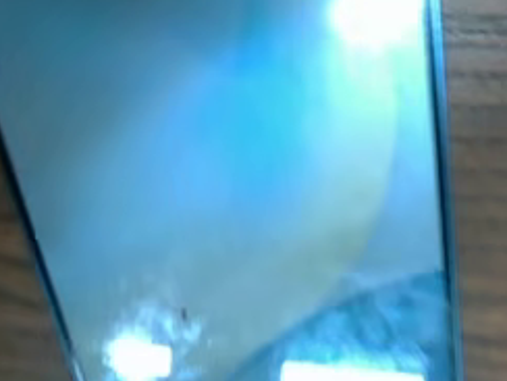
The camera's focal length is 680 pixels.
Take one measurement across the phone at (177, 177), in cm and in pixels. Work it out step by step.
Physical span ~ 7.4 cm
Edges: (16, 190), (445, 158)
Span in pixels = sqrt((445 - 16)**2 + (190 - 158)**2) = 430 px
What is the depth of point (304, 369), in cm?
13.2
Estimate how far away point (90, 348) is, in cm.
12.8
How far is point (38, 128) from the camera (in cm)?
11.1
